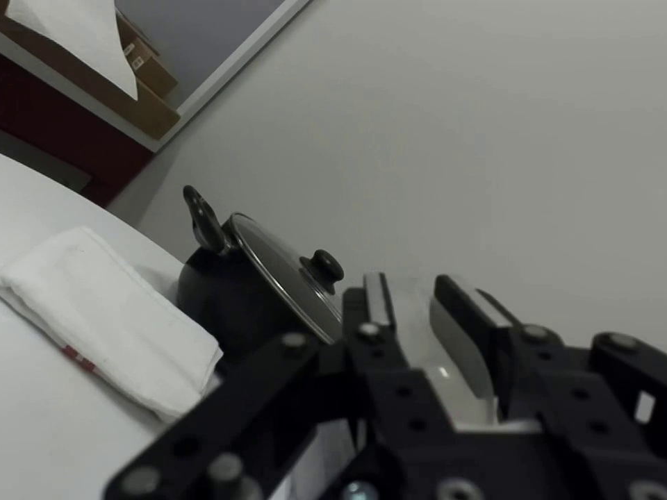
| the spot at (x=325, y=307) z distance from camera | 51.0 centimeters. |
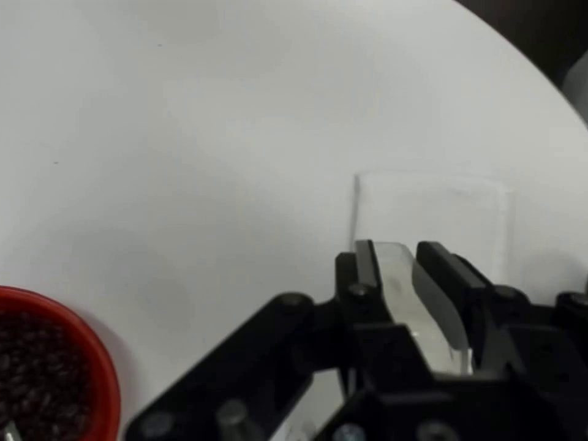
| the spot at (x=414, y=113) z distance from camera | 39.5 centimeters. |
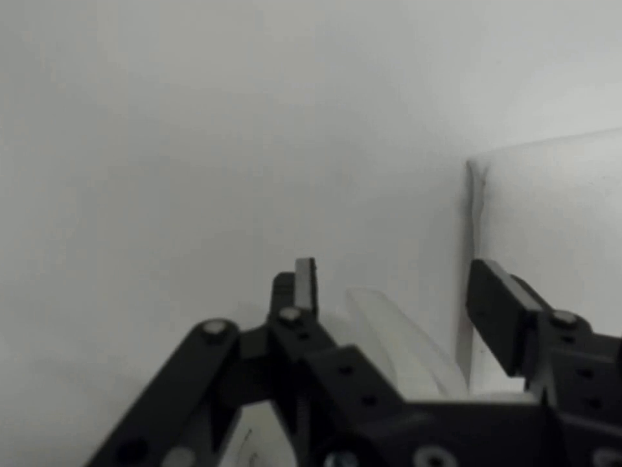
| the spot at (x=33, y=226) z distance from camera | 17.3 centimeters. |
